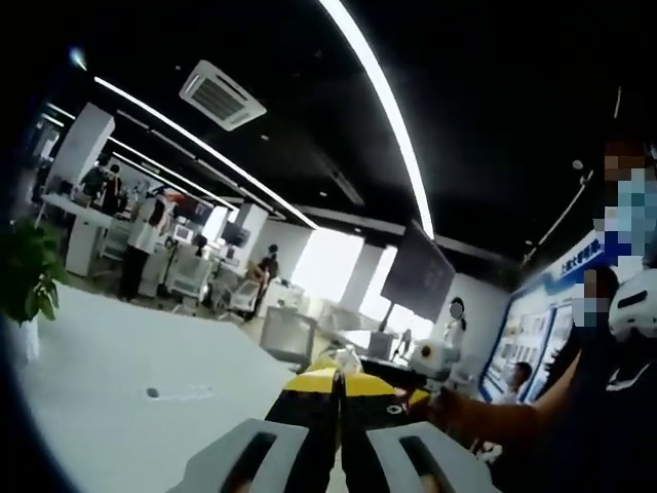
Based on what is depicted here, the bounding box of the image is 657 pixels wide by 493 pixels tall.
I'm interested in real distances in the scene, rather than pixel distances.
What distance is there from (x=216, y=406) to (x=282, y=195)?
16.894ft

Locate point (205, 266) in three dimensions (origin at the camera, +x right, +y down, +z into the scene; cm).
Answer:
(-164.0, -2.2, 230.3)

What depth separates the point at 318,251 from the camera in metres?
5.923

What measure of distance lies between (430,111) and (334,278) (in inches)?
175.41

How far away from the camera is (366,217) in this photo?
4404 millimetres

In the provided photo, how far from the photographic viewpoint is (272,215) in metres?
6.733

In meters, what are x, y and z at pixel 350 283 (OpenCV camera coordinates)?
(0.261, 0.381, 5.271)

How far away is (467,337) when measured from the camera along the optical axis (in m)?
3.656

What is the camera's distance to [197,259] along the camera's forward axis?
2212mm

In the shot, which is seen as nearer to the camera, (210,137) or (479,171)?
(479,171)

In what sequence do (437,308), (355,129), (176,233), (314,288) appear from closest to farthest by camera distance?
(437,308), (355,129), (176,233), (314,288)

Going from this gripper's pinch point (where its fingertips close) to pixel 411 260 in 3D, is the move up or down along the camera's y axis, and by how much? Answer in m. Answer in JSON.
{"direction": "up", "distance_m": 0.084}

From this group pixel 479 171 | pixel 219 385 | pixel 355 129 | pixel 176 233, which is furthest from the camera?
pixel 176 233

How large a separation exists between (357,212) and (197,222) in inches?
124.28

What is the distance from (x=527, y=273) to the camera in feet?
8.916

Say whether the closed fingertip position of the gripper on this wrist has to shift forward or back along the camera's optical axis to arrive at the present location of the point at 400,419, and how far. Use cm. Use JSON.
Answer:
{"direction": "back", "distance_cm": 6.4}

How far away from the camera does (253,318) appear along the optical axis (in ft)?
12.341

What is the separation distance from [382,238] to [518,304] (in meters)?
3.420

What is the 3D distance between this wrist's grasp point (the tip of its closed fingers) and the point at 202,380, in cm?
70.8

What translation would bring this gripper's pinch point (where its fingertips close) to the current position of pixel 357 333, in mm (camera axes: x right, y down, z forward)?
(239, 806, 2657)

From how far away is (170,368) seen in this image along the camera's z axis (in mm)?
501

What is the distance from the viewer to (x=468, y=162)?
6.189 feet

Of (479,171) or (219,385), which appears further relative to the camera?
(479,171)

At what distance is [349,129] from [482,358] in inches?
177.62

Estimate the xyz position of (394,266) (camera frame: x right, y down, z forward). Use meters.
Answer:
(0.216, -0.007, 0.840)

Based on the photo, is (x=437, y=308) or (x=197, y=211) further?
(x=197, y=211)

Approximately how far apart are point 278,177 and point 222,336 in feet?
13.230
